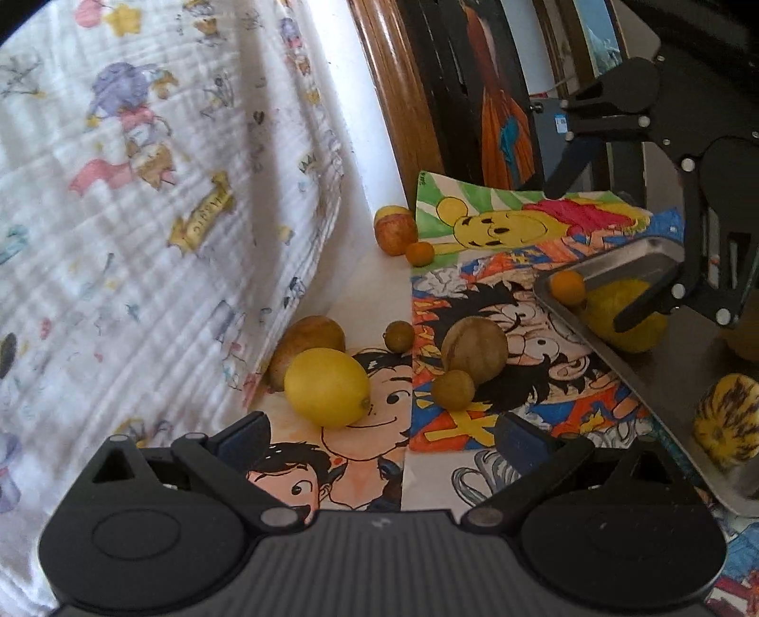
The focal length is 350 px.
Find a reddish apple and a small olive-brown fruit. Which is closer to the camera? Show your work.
Reddish apple: pixel (395, 233), depth ≈ 47.8 cm
Small olive-brown fruit: pixel (453, 389), depth ≈ 22.1 cm
Compare the depths: 22.1 < 47.8
Closer to the camera: small olive-brown fruit
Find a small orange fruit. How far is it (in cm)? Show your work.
Pixel: (420, 253)
Opposite edges: (404, 254), (434, 254)
Span in the image = 434 - 404 = 30 px
True span ≈ 3.9 cm
Distance from the camera = focal length * true span / span in the image = 350 * 3.9 / 30 = 45.5 cm
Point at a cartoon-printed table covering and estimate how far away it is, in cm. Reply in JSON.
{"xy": [456, 290], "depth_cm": 37.4}
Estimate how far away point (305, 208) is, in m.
0.319
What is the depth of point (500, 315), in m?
0.312
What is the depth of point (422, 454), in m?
0.199
